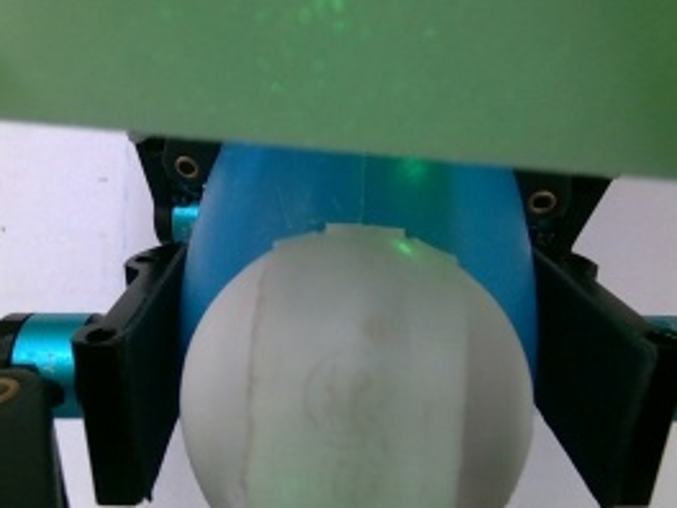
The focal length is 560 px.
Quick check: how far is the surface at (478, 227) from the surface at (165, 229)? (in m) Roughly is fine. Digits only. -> 0.07
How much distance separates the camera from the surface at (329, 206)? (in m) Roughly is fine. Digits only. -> 0.08
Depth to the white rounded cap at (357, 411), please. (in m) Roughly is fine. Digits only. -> 0.06
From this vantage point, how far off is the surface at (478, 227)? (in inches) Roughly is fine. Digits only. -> 3
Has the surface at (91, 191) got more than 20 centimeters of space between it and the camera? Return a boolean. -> True
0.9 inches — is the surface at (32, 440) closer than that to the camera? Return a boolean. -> False
